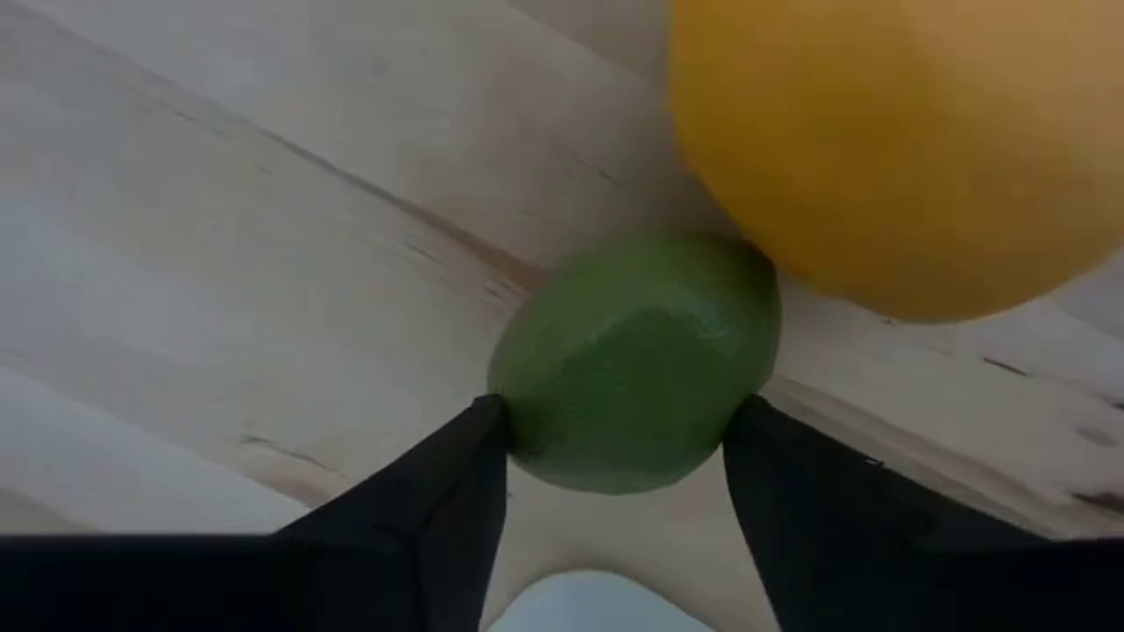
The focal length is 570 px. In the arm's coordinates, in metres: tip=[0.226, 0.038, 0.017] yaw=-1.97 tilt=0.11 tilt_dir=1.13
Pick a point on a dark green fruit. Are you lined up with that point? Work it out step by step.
Dark green fruit: pixel (636, 360)
Going straight down, the gripper lands at: (623, 417)
Gap right in the image ~ 0.002 m
Gap up in the image ~ 0.016 m
Image right, in the arm's axes = (cos(yaw), sin(yaw)) = (cos(-1.97), sin(-1.97)) = (-0.389, -0.921)
Image up, in the arm's axes = (-sin(yaw), cos(yaw)) = (0.921, -0.389)
Move = gap right * image right + gap up * image up = 0.002 * (-0.389, -0.921) + 0.016 * (0.921, -0.389) = (0.014, -0.008) m
New position = tip + move = (0.226, 0.038) + (0.014, -0.008) = (0.240, 0.030) m
Distance to move = sqrt(0.014**2 + (-0.008)**2) = 0.016 m
Lined up (within 0.02 m)? 0.016 < 0.02, so yes
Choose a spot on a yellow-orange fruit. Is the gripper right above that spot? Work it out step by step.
Yellow-orange fruit: pixel (896, 141)
Going straight down, the gripper lands at: (623, 417)
Gap right in the image ~ 0.032 m
Gap up in the image ~ 0.052 m
Image right, in the arm's axes = (cos(yaw), sin(yaw)) = (cos(-1.97), sin(-1.97)) = (-0.389, -0.921)
Image up, in the arm's axes = (-sin(yaw), cos(yaw)) = (0.921, -0.389)
Move = gap right * image right + gap up * image up = 0.032 * (-0.389, -0.921) + 0.052 * (0.921, -0.389) = (0.035, -0.050) m
New position = tip + move = (0.226, 0.038) + (0.035, -0.050) = (0.261, -0.012) m
Distance to move = sqrt(0.035**2 + (-0.050)**2) = 0.061 m
Lined up (within 0.02 m)? 0.061 >= 0.02, so no
